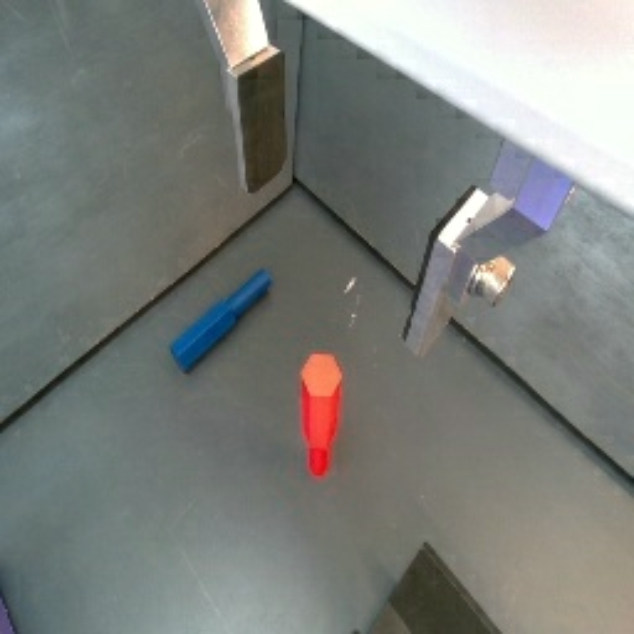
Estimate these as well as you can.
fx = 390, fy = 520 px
1. is pixel (300,328) closer than 0.56 m to the camera
A: No
B: Yes
B
2. distance camera the red stick at (320,409)
A: 0.15 m
B: 0.22 m
C: 0.48 m
D: 0.33 m
B
3. Determine the distance from pixel (33,290) to the red stick at (320,409).
A: 0.52 m
B: 0.12 m
C: 0.25 m
D: 0.06 m
C
